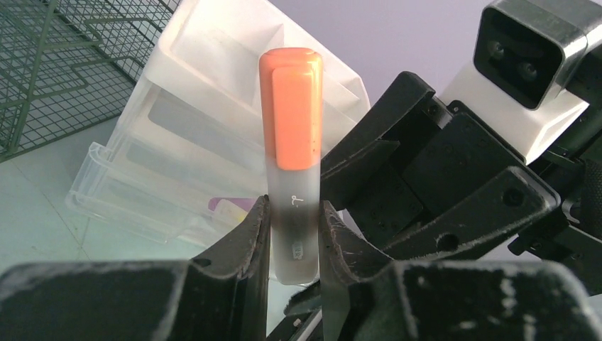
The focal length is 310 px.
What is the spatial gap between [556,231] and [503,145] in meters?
0.090

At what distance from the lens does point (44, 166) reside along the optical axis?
0.345 metres

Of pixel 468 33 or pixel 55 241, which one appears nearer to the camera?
pixel 55 241

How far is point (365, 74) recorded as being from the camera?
24.33 inches

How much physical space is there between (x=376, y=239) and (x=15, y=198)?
0.360m

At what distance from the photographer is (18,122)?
0.306 m

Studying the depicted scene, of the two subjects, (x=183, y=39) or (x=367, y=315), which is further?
(x=183, y=39)

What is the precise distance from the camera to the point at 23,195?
1.032 feet

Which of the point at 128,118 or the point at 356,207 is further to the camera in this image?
the point at 128,118

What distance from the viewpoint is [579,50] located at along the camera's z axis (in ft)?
0.370

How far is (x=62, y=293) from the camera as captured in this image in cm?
3.2

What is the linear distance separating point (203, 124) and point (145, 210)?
0.109 metres

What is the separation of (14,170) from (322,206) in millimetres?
369

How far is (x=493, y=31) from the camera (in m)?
0.133

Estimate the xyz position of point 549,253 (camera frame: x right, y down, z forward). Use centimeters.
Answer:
(15.8, 5.3, 19.4)

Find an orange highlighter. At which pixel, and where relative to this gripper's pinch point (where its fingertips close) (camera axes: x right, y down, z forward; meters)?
(290,106), offset (-0.003, -0.041, -0.037)

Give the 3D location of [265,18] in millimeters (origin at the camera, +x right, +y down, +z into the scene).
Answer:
(-44, -185, 366)

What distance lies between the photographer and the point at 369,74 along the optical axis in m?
0.615
